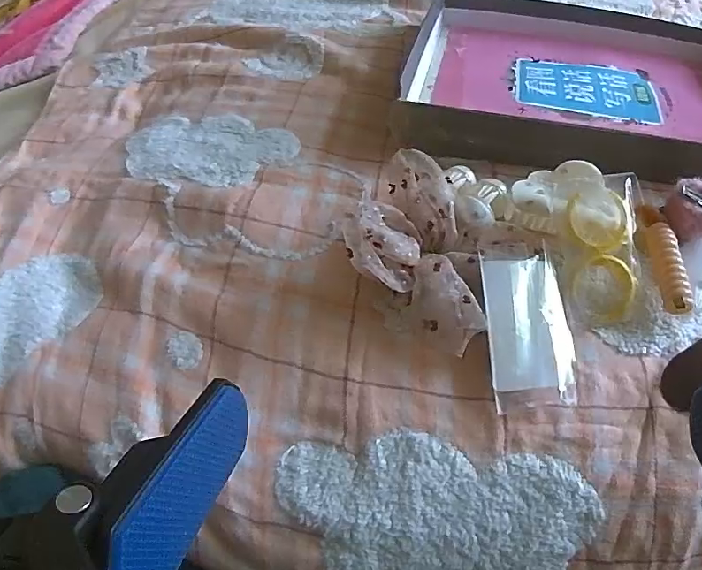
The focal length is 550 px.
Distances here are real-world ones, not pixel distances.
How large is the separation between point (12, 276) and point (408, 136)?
0.288m

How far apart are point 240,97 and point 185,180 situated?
0.350 ft

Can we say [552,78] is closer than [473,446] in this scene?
No

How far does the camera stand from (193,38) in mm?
495

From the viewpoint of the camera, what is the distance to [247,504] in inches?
9.60

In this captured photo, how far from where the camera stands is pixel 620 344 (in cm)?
25.8

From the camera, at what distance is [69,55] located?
0.537m

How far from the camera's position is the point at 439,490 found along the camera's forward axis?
9.25 inches

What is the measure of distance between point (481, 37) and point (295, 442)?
1.325 ft

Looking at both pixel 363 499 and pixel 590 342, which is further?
pixel 590 342

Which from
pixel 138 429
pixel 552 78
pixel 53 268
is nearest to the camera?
pixel 138 429

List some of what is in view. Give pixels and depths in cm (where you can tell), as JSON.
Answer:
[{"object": "blue label", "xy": [586, 91], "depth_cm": 39.2}, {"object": "spotted fabric scrunchie", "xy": [414, 241], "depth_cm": 27.5}, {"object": "bed", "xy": [431, 524], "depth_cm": 23.1}, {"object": "clear plastic sleeve", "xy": [526, 325]}, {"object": "orange ridged clip", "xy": [670, 263], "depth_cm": 26.0}, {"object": "pink fuzzy clip", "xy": [697, 210], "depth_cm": 27.0}]

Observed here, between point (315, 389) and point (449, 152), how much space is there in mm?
183

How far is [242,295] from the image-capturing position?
298mm

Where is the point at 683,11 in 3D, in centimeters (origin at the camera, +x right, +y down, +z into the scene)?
(40.3, -34.2, 52.3)

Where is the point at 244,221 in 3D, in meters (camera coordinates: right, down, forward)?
(-0.065, -0.037, 0.326)

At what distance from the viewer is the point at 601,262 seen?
0.878 ft

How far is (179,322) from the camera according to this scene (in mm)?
292
